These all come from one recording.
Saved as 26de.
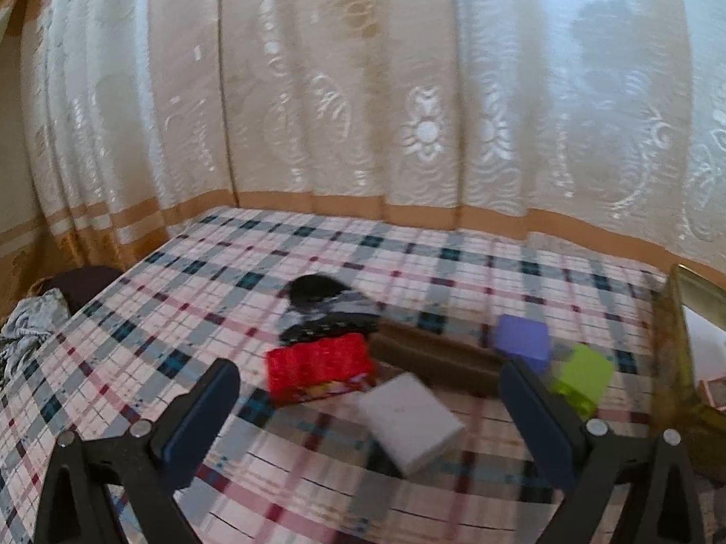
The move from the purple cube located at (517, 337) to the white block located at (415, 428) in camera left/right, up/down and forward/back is 7.7 cm left, 3.4 cm down and 5.1 cm back.
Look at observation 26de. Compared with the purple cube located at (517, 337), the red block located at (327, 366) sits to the left in the photo.
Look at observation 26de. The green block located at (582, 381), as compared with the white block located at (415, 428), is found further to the right in the image.
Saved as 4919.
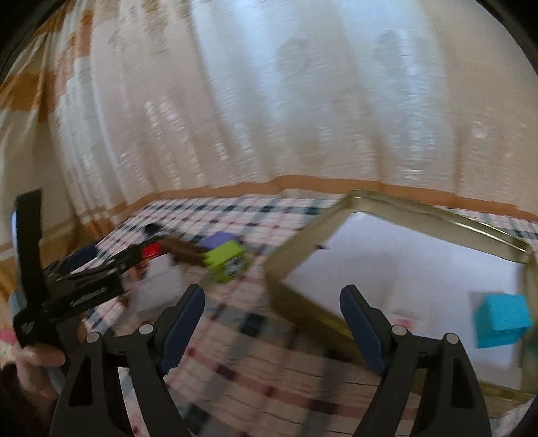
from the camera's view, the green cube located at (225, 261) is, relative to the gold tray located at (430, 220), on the left.
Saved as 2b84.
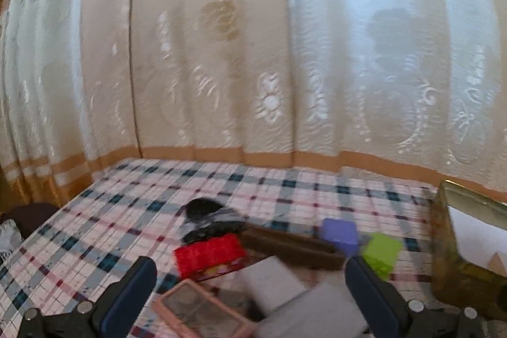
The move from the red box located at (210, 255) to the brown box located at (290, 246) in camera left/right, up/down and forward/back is 7.1 cm right, 0.9 cm up and 0.0 cm forward.
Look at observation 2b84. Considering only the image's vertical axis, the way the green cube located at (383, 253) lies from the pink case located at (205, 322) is up.
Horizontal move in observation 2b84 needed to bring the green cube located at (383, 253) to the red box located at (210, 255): left.
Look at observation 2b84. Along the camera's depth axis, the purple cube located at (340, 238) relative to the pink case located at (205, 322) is farther.
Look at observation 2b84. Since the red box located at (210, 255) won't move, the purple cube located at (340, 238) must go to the left in the image to meet it.
